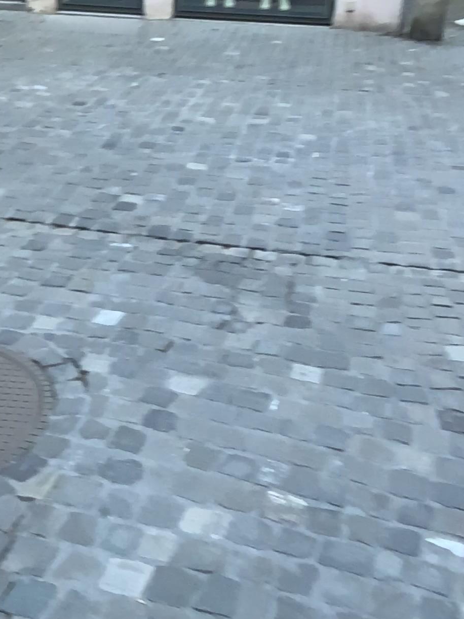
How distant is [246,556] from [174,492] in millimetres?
256

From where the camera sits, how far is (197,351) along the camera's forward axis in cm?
250

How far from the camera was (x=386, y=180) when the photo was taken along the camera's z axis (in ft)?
13.2

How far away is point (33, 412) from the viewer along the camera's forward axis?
2.17m

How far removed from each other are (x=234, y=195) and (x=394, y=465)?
6.36ft

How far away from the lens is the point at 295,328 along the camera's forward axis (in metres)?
2.66

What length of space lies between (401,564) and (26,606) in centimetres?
78

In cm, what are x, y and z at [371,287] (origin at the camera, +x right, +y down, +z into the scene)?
(51, -8, 298)

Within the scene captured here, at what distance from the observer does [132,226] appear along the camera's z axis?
3.35 m

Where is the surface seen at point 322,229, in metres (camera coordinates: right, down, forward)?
(0.38, -0.34, 3.43)

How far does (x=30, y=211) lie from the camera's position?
3.44 meters

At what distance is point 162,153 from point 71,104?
0.99 meters

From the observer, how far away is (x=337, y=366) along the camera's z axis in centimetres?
247

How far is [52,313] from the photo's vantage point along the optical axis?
2651mm

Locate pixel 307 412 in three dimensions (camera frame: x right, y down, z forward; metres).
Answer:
(0.21, 0.28, 2.25)

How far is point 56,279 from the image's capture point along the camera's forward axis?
2.88 metres
